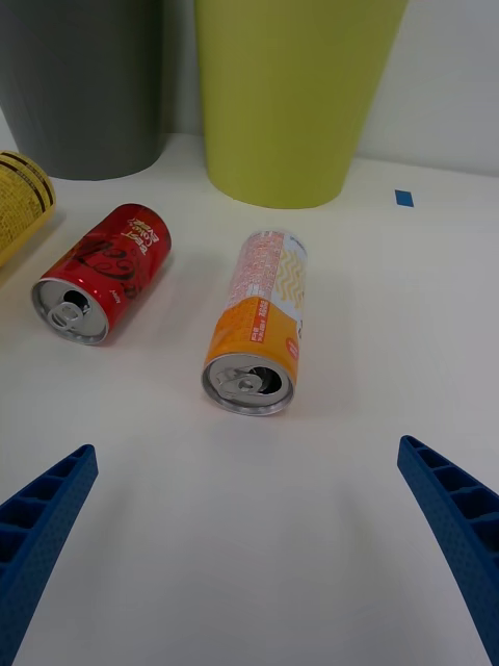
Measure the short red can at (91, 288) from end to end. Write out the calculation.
Actual size ≈ 11.1 cm
Endpoints: (52, 328), (161, 219)
Size in the image = sqrt((161 - 52)^2 + (328 - 219)^2) = 154 px
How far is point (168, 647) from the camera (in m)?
0.163
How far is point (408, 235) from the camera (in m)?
0.406
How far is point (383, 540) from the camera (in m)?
0.199
